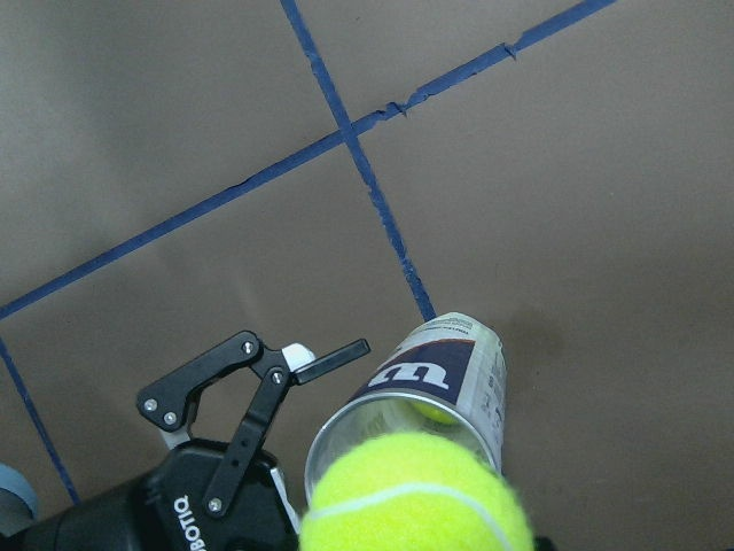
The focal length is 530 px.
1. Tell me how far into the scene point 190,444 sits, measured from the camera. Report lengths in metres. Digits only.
0.233
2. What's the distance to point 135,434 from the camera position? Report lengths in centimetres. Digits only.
48.9
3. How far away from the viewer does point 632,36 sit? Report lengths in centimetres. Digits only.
34.6
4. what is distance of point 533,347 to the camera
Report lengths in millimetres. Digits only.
394
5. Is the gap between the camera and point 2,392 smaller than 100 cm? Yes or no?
Yes
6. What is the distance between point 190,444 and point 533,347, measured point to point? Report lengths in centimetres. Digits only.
25.8
